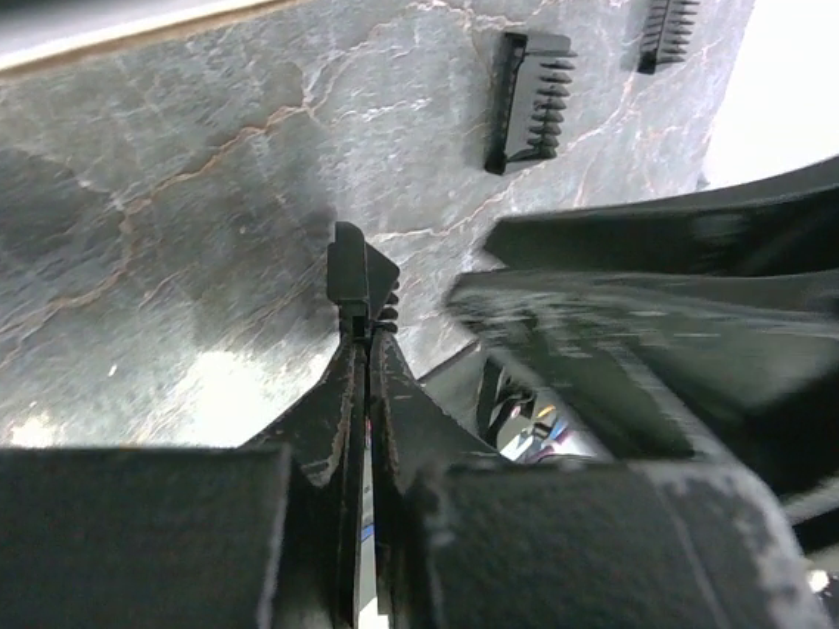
Q1. Give an estimate of the overall length of the black comb guard at (x=533, y=89). Use meters.
A1. 0.047m

Q2. For this image, determine the depth of the black comb guard at (x=533, y=89). Use meters.
A2. 0.208m

